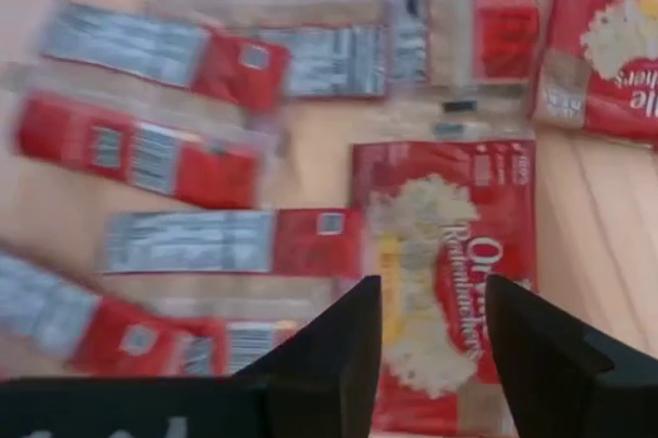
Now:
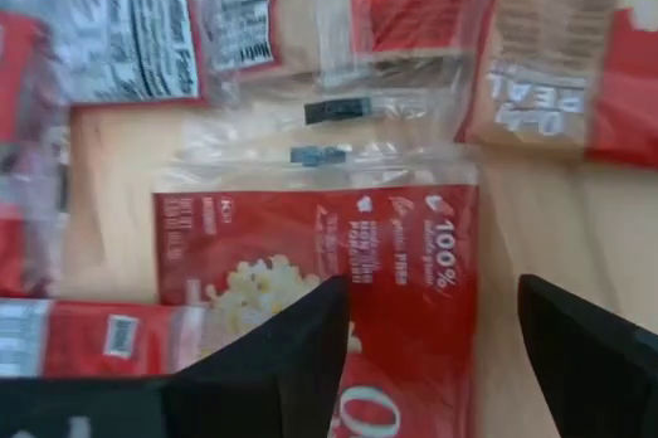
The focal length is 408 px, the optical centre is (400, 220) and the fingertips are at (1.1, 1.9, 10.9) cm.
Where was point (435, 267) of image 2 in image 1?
[518, 175]
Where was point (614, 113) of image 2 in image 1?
[593, 111]
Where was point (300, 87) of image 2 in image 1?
[440, 93]
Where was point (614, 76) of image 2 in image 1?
[592, 95]
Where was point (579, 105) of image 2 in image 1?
[579, 106]
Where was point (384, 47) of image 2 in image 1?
[488, 77]
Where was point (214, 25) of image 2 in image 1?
[396, 59]
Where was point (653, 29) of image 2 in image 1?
[608, 78]
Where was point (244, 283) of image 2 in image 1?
[412, 191]
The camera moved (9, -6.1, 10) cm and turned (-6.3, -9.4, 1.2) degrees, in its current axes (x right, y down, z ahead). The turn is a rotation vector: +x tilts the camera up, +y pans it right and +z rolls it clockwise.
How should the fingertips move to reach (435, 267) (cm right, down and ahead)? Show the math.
Match in image 1: (518, 175)
Lens distortion: small
With the camera's turn undone = (518, 175) rotated by (6.3, 9.4, -1.2) degrees = (597, 121)
Disparity in x = 597 - 435 = 162 px
Pixels from centre = 597 - 400 = 197 px
Depth = (focal length * move right - pixels from centre * move ahead) / disparity = (408 * 9 - 197 * 10) / 162 = (3672 - 1970) / 162 = 1702 / 162 = 10.5 cm
Right of the camera = (x - centre x) * depth / focal length = (435 - 400) * 10.5 / 408 = 0.9 cm
Down from the camera = (y - centre y) * depth / focal length = (267 - 220) * 10.5 / 408 = 1.2 cm
Offset = (right, down, depth) - fingertips = (0.9, 1.2, 10.5) - (1.1, 1.9, 10.9) = (-0.2, -0.7, -0.4) cm
Would the fingertips close on that exact spot? yes
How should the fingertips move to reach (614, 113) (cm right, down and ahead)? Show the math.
Match in image 1: (593, 111)
Lens distortion: small
With the camera's turn undone = (593, 111) rotated by (6.3, 9.4, -1.2) degrees = (690, 42)
Disparity in x = 690 - 614 = 76 px
Pixels from centre = 690 - 400 = 290 px
Depth = (focal length * move right - pixels from centre * move ahead) / disparity = (408 * 9 - 290 * 10) / 76 = (3672 - 2900) / 76 = 772 / 76 = 10.2 cm
Right of the camera = (x - centre x) * depth / focal length = (614 - 400) * 10.2 / 408 = 5.3 cm
Down from the camera = (y - centre y) * depth / focal length = (113 - 220) * 10.2 / 408 = -2.7 cm
Offset = (right, down, depth) - fingertips = (5.3, -2.7, 10.2) - (1.1, 1.9, 10.9) = (4.2, -4.6, -0.7) cm
Would the fingertips close on that exact spot? no
